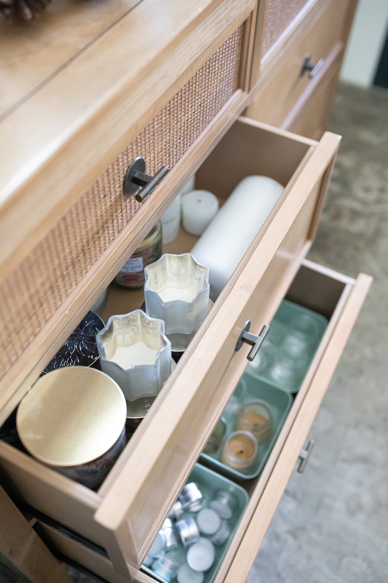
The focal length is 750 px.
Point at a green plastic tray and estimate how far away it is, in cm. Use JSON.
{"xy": [278, 419], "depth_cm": 104.1}
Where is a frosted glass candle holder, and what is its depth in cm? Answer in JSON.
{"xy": [178, 296], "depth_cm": 77.2}
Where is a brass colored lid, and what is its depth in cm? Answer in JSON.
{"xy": [71, 416], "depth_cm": 64.1}
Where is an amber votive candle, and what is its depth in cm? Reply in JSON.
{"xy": [255, 420], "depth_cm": 104.0}
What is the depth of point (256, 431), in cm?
103.0
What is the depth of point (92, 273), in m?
0.65
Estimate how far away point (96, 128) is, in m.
0.58
